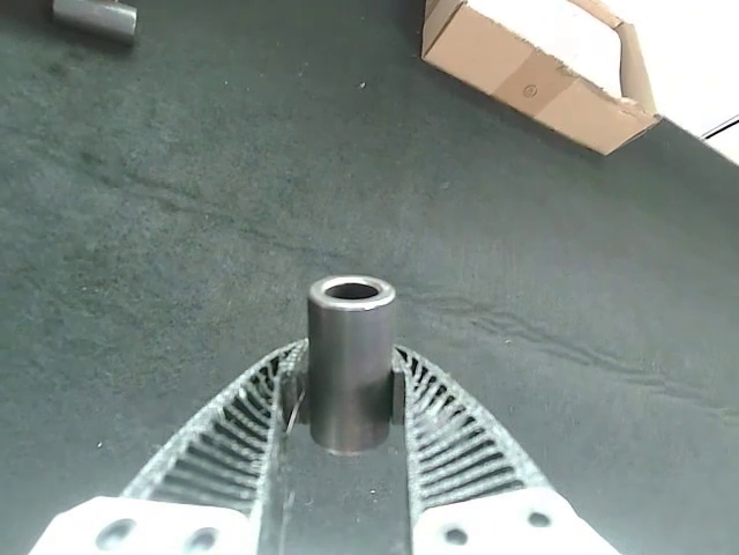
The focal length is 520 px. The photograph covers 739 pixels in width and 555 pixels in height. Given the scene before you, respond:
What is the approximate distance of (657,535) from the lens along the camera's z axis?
0.987ft

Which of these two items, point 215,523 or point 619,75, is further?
point 619,75

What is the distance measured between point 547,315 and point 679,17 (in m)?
0.327

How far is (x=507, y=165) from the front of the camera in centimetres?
37.7

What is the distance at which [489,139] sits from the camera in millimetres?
378

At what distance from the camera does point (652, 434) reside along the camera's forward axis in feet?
1.096

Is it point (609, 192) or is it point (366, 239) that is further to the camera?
point (609, 192)

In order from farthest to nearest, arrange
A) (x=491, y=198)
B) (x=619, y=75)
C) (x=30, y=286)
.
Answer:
(x=619, y=75) > (x=491, y=198) > (x=30, y=286)

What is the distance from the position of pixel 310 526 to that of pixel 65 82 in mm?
225

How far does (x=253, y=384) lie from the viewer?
0.111m

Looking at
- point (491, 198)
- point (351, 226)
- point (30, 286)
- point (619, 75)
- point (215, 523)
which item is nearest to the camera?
point (215, 523)

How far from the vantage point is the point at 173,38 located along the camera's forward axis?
0.280 meters

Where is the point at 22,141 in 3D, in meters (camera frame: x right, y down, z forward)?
(-0.152, -0.057, 0.220)

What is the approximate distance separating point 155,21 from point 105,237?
13.3 cm

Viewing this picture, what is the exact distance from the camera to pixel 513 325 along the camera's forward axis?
314mm

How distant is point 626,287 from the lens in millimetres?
386

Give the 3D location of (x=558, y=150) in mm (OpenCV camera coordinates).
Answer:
(140, -101, 416)

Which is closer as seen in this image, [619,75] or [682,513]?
[682,513]

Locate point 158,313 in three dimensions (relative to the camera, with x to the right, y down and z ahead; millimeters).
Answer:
(-94, 15, 218)

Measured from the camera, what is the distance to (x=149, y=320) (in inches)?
8.48

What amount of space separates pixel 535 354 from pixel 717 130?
408mm

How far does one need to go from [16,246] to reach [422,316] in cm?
18.6

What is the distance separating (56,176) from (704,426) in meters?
0.416
